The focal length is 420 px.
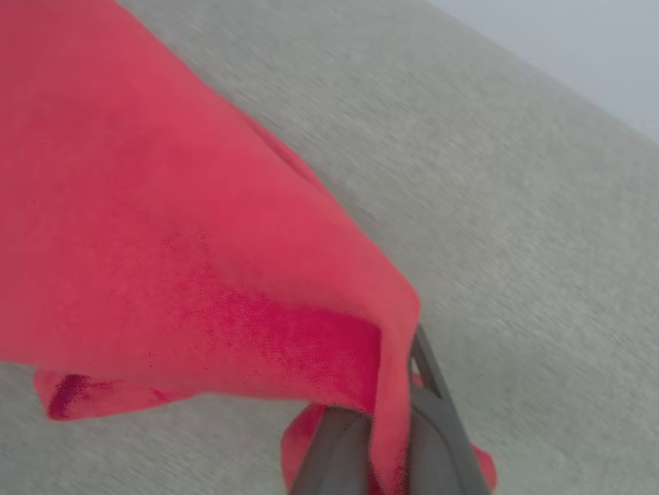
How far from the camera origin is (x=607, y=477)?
7.23 inches

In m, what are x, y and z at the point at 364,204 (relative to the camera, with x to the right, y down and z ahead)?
(0.018, -0.022, 0.218)

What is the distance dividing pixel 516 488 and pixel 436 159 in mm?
170

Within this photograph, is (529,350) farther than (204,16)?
No

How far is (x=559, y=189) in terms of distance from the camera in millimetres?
243

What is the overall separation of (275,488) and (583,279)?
0.186 meters

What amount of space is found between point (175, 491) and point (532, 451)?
0.503 feet

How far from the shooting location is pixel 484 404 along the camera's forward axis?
188mm

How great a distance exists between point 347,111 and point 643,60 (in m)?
0.317

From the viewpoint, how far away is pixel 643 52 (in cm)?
35.5

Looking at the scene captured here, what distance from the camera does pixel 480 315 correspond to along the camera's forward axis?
20.3 cm

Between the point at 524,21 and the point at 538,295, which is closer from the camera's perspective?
the point at 538,295

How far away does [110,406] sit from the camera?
0.175 metres

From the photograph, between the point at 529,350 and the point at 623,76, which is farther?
the point at 623,76

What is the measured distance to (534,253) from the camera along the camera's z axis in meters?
0.221

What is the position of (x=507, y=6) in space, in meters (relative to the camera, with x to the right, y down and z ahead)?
(0.171, -0.232, 0.394)

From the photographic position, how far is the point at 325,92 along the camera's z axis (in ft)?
0.806

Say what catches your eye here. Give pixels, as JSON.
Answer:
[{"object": "red cloth", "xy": [88, 207]}]
